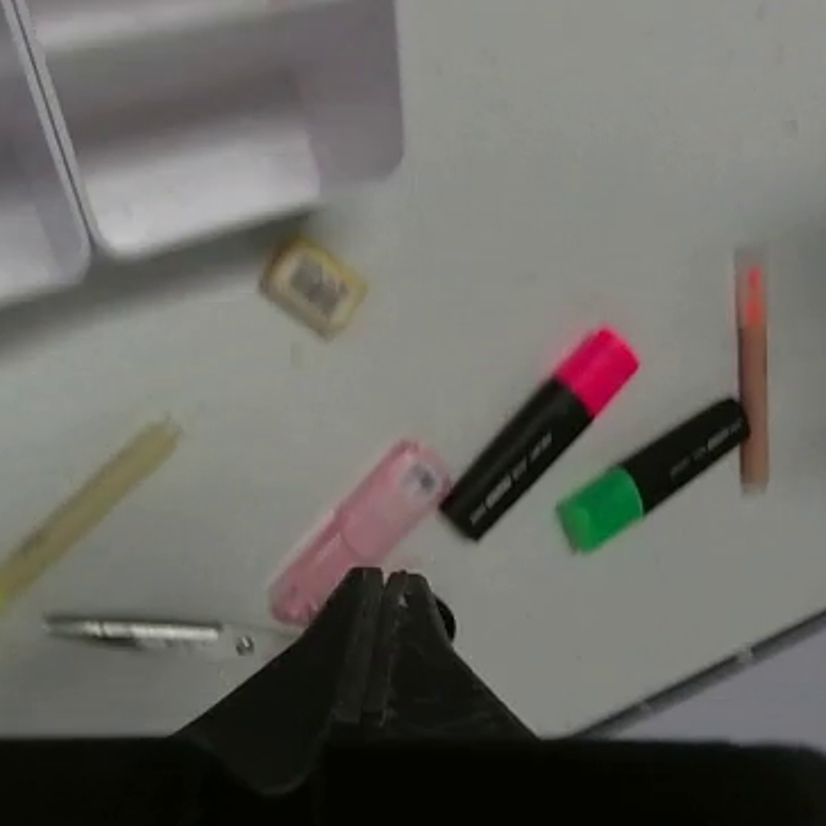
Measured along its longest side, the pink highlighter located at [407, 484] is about 8.9 centimetres.
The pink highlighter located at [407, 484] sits 35.0 centimetres from the camera.
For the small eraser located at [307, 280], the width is 3.3 centimetres.
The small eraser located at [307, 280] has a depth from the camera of 31.6 centimetres.
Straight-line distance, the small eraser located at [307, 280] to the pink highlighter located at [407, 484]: 8.7 centimetres.
